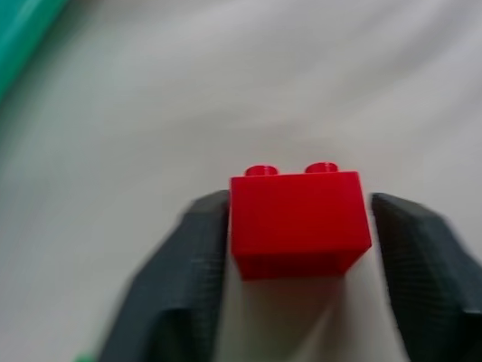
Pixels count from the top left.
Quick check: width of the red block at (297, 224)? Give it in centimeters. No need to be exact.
3 centimeters
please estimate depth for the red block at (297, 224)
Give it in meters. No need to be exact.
0.09 meters
